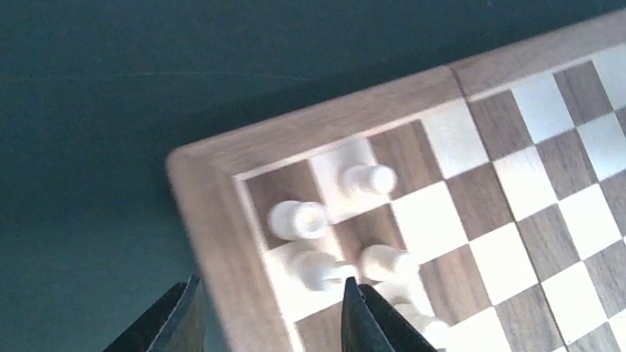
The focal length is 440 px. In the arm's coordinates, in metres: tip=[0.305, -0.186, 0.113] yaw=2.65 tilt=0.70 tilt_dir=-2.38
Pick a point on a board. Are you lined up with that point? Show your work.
Board: pixel (504, 141)
Going straight down, the gripper lands at: (223, 280)
Offset right in the image ~ 0.136 m
Offset up in the image ~ 0.065 m
Image right, in the arm's axes = (cos(yaw), sin(yaw)) = (cos(2.65), sin(2.65)) = (-0.882, 0.472)
Image up, in the arm's axes = (-sin(yaw), cos(yaw)) = (-0.472, -0.882)
Move = offset right * image right + offset up * image up = 0.136 * (-0.882, 0.472) + 0.065 * (-0.472, -0.882) = (-0.151, 0.007) m
Target = tip + move = (0.305, -0.186) + (-0.151, 0.007) = (0.154, -0.179) m
Length of the move = sqrt((-0.151)**2 + 0.007**2) = 0.151 m
Lined up (within 0.02 m)? 0.151 >= 0.02, so no
